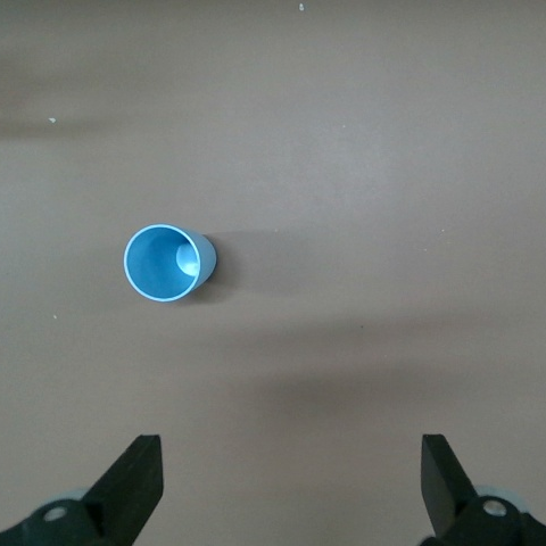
measured fingertip distance to the blue cup @ [170, 261]: 409 millimetres
